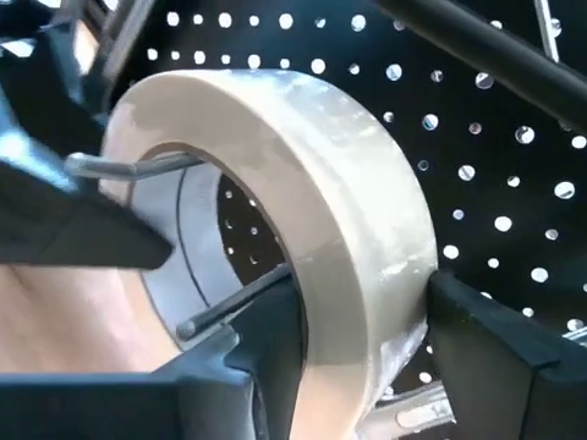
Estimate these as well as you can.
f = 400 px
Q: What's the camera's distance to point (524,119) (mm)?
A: Around 142 mm.
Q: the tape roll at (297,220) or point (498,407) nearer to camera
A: It looks like point (498,407) is nearer.
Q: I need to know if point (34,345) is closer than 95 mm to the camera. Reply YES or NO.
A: NO
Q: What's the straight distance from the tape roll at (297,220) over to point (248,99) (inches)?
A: About 1.2 in apart.
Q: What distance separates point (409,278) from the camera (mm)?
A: 97 mm.
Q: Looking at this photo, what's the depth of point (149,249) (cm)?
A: About 13.8 cm.
